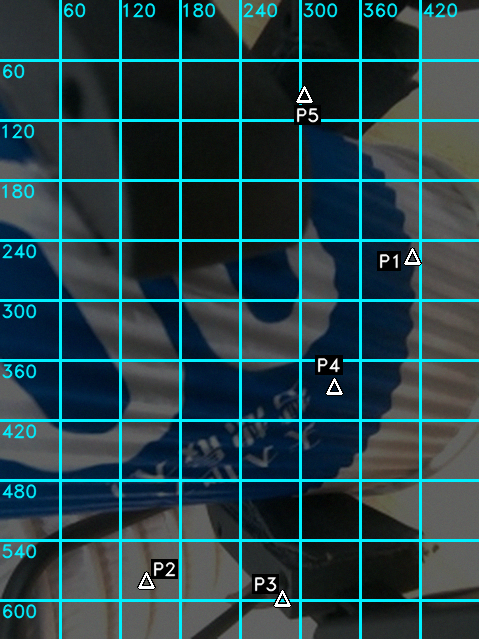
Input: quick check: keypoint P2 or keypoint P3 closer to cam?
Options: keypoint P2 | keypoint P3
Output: keypoint P3
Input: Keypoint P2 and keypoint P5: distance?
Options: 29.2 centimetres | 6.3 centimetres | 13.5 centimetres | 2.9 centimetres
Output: 13.5 centimetres
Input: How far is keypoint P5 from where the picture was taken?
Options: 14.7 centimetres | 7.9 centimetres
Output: 7.9 centimetres
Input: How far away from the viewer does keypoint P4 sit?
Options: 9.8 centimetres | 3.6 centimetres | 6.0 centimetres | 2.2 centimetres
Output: 6.0 centimetres
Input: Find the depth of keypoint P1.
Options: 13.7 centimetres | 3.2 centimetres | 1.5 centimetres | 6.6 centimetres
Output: 6.6 centimetres
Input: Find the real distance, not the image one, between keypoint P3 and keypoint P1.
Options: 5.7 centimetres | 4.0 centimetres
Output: 5.7 centimetres
